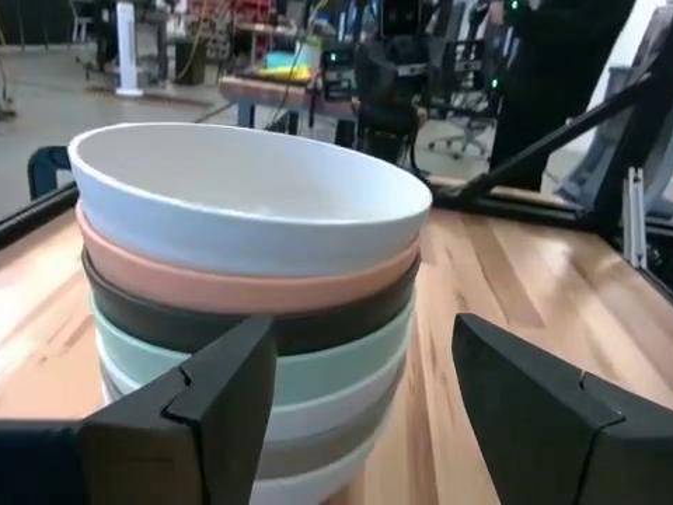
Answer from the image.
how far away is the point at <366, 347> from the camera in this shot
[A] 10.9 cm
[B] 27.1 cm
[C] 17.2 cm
[C]
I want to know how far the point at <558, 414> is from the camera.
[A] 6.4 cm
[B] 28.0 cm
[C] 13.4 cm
[A]
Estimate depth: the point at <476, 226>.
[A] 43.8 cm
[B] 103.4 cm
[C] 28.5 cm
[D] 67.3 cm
[D]
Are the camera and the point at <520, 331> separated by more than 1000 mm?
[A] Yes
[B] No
[B]
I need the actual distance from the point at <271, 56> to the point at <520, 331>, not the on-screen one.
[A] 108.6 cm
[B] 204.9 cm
[B]
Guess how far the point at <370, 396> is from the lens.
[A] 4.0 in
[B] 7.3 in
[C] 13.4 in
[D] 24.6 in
[B]
